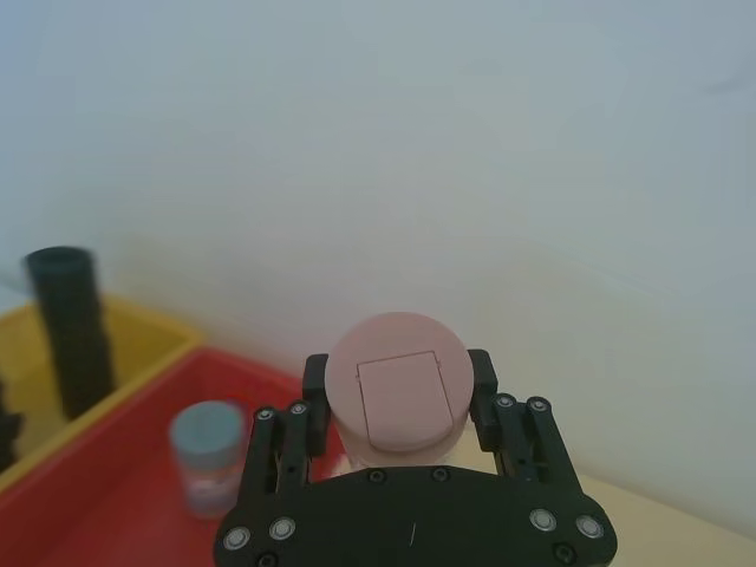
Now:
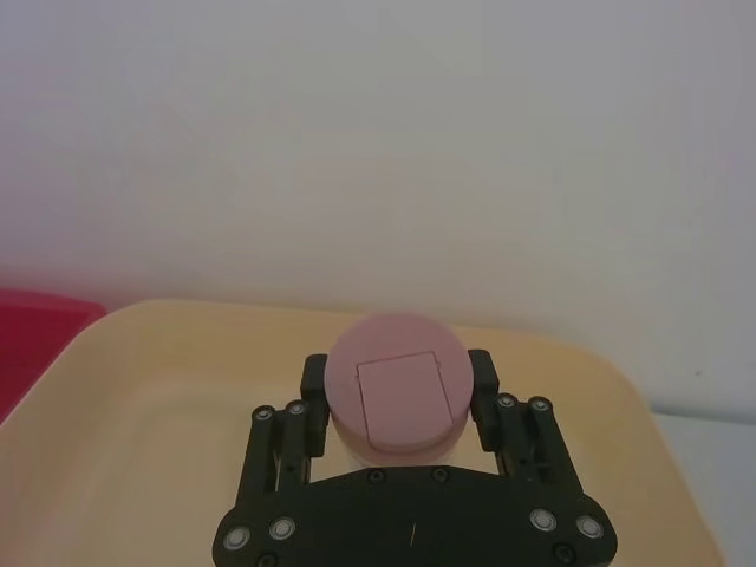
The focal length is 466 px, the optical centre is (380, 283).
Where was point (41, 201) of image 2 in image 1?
[343, 320]
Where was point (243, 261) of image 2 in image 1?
hidden
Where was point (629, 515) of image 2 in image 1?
out of view
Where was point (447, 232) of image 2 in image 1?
[702, 429]
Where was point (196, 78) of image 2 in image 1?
[509, 264]
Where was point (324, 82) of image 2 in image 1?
[620, 287]
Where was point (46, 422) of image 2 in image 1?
hidden
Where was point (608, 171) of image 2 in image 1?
out of view
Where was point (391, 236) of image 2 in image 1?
[642, 419]
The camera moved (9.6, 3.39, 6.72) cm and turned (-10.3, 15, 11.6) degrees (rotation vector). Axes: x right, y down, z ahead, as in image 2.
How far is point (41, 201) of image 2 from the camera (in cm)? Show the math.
In image 1: (343, 320)
Lens distortion: small
With the camera's turn undone = (343, 320) rotated by (10.3, -15, -11.6) degrees = (215, 256)
Shift in x = 215 - 41 = 174 px
Pixels from centre = 215 - 380 = -165 px
Depth = (focal length * move right - pixels from centre * move ahead) / shift = (466 * 9.6 - (-165) * 6.72) / 174 = (4473.6 - (-1108.8)) / 174 = 5582.4 / 174 = 32.1 cm
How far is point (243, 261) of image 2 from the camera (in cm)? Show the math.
In image 1: hidden, so can't triangulate
Estimated depth: about 32.8 cm
